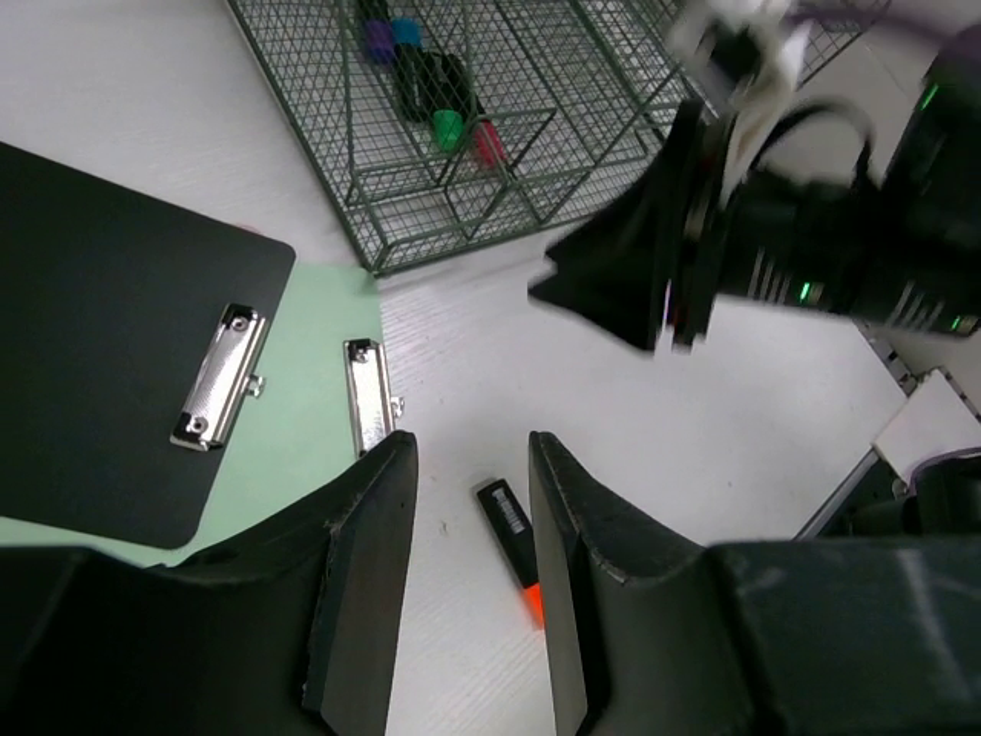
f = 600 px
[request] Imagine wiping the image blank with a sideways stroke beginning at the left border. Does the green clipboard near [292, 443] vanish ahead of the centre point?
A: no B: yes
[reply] B
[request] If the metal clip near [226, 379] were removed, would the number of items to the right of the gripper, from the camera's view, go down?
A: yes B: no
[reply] B
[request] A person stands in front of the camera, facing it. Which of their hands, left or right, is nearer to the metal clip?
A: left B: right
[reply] B
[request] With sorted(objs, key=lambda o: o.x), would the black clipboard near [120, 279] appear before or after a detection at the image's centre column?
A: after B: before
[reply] B
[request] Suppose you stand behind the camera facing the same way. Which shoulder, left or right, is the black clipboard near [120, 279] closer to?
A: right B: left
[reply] B
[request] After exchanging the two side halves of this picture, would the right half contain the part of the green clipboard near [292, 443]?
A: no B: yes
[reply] B
